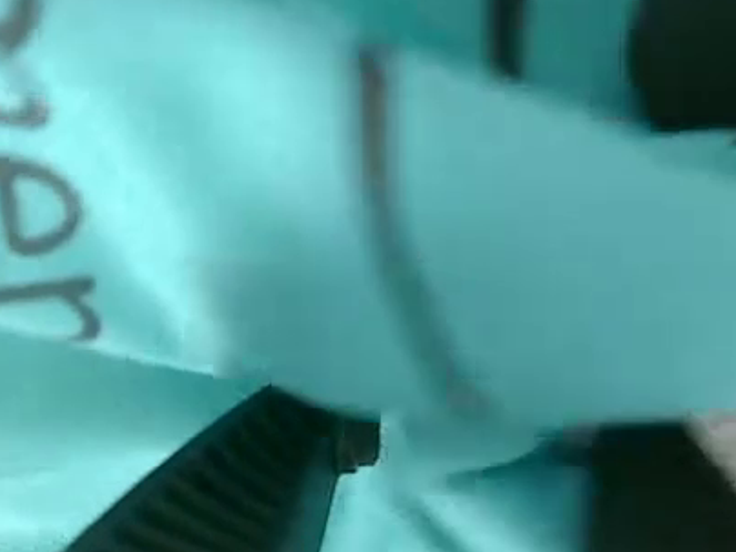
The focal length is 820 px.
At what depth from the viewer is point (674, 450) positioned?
0.103m

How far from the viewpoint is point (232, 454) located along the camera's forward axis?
106mm

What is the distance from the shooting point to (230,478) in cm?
10.2

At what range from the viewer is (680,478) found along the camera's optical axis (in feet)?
0.319

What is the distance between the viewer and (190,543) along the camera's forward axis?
0.091 meters

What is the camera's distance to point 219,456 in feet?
0.345

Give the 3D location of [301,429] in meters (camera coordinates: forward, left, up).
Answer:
(0.113, 0.009, -0.021)

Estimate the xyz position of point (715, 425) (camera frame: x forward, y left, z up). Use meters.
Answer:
(0.133, -0.057, -0.025)

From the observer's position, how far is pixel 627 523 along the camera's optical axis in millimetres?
89

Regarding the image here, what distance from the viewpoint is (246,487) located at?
10.1 cm

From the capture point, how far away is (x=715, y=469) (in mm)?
98
